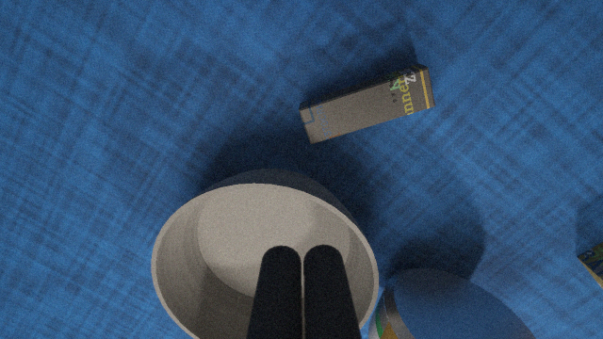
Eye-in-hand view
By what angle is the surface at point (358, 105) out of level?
around 0°

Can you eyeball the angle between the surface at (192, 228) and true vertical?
around 18°

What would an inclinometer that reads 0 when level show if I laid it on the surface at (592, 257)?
around 90°

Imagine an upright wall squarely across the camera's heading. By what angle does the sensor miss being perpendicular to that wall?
around 24°

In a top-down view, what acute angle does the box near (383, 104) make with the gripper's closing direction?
around 18°

